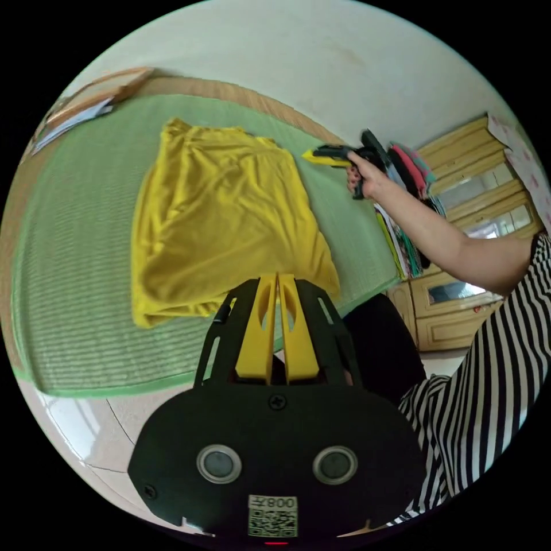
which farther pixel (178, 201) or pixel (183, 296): pixel (178, 201)
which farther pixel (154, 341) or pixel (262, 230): pixel (262, 230)
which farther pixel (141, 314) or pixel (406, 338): pixel (406, 338)
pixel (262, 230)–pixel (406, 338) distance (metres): 0.570
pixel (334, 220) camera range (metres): 0.510
